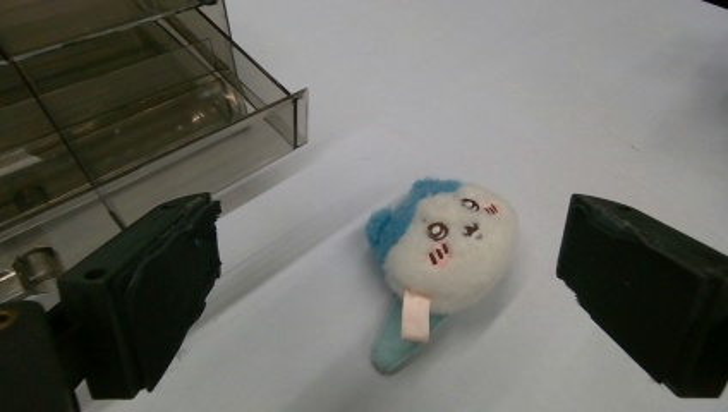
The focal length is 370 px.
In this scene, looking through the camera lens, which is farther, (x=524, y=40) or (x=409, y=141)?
(x=524, y=40)

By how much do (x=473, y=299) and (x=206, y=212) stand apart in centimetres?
10.2

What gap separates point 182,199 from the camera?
8.7cm

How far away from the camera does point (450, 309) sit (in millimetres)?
142

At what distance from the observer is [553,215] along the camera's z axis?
0.20 metres

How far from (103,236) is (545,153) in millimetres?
225

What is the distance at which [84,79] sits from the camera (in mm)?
151

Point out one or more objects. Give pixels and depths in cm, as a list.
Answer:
- toy (442, 249): 14.3 cm

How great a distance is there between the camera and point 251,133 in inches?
5.38

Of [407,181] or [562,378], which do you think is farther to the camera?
[407,181]

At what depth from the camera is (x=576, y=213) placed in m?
0.09

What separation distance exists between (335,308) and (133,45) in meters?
0.14

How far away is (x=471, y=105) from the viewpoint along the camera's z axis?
0.25m

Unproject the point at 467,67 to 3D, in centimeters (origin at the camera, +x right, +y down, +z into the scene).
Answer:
(7.6, -10.1, 27.1)

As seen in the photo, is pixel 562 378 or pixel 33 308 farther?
pixel 562 378

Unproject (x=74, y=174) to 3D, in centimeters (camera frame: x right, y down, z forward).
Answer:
(-13.1, -1.5, 16.8)

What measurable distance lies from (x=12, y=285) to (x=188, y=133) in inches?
4.06

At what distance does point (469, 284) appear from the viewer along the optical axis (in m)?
0.14
